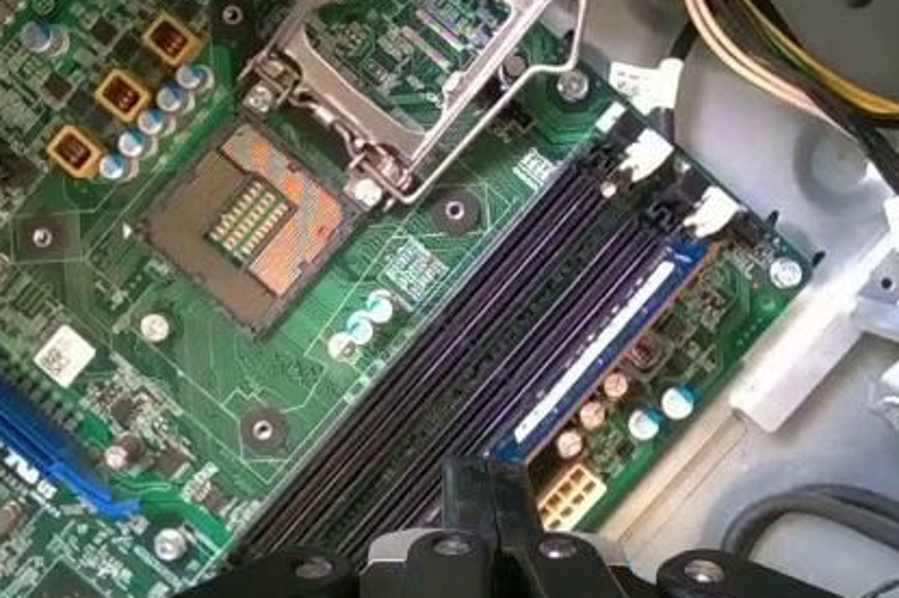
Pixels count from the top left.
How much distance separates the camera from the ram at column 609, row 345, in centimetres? Roughly 19.2 cm from the viewpoint.
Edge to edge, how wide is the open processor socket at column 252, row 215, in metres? Roughly 0.041 m.
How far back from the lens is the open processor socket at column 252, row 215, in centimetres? 21.8 cm or so.
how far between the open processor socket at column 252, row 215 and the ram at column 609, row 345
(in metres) About 0.094 m, straight-line.
